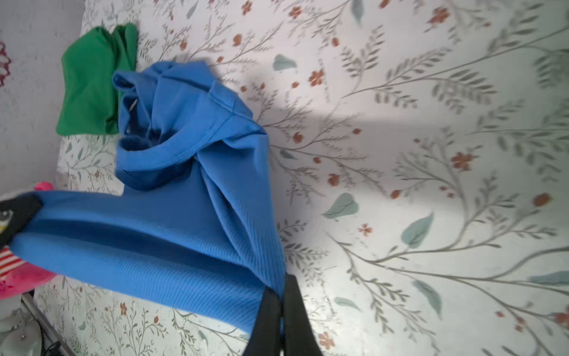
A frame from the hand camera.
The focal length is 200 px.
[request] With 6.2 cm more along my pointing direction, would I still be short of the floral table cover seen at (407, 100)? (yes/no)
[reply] Yes
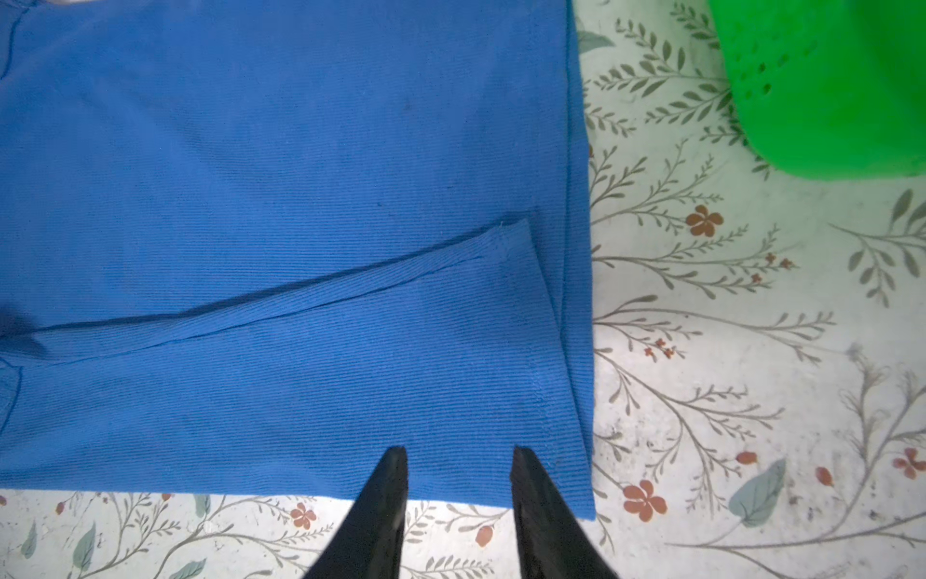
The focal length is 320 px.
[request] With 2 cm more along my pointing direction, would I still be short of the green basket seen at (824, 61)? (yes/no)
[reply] Yes
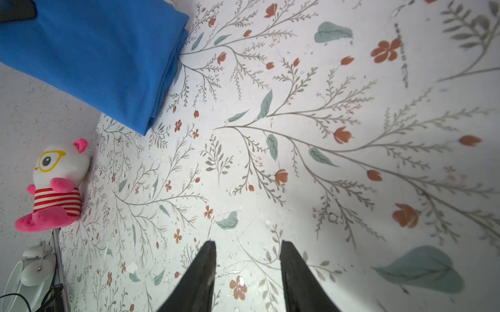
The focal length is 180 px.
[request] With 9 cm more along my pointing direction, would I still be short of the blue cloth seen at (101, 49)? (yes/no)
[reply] Yes
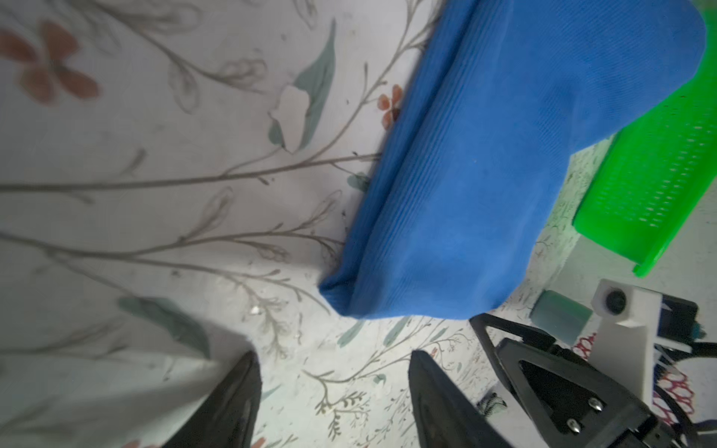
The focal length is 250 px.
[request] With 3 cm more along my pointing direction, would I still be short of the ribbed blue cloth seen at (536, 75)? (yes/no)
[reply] Yes
